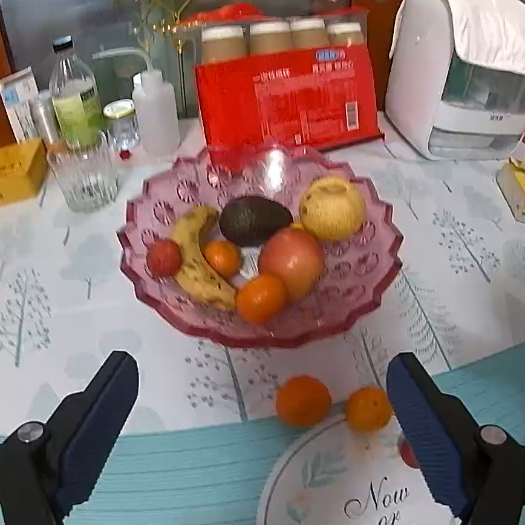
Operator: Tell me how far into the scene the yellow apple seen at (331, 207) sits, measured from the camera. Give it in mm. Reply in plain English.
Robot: Looking through the camera, the yellow apple seen at (331, 207) is about 345 mm away.
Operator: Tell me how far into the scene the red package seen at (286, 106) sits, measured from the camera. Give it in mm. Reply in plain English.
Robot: Looking through the camera, the red package seen at (286, 106) is about 462 mm away.
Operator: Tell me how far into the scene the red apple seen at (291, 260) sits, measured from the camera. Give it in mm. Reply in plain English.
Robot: Looking through the camera, the red apple seen at (291, 260) is about 337 mm away.
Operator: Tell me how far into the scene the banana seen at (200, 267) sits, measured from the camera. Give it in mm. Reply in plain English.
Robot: Looking through the camera, the banana seen at (200, 267) is about 341 mm away.
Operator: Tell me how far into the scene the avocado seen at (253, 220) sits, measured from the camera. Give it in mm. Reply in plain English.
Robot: Looking through the camera, the avocado seen at (253, 220) is about 387 mm away.
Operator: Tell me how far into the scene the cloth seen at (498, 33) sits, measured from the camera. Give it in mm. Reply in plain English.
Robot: Looking through the camera, the cloth seen at (498, 33) is about 368 mm away.
